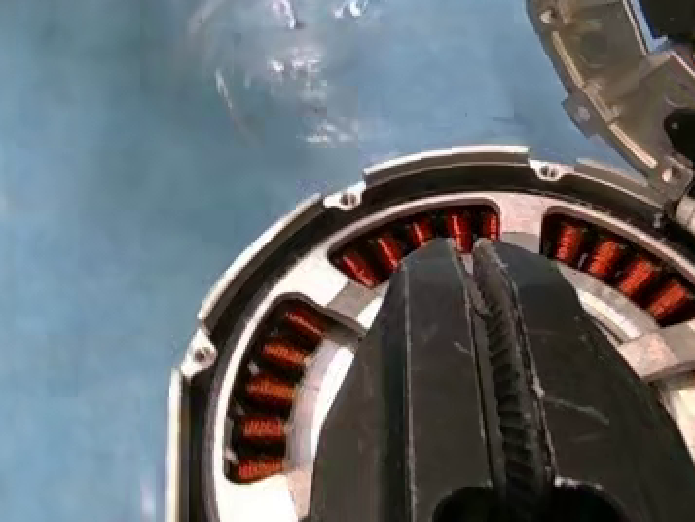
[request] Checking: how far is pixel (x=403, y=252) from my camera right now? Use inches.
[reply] 4.8 inches
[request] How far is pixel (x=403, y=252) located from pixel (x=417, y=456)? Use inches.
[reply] 2.4 inches
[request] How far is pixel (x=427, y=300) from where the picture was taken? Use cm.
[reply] 8.0 centimeters
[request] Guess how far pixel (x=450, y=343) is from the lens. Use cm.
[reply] 7.3 centimeters
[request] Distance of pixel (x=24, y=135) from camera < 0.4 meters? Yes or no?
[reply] Yes
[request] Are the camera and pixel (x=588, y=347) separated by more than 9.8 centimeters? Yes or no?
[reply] No
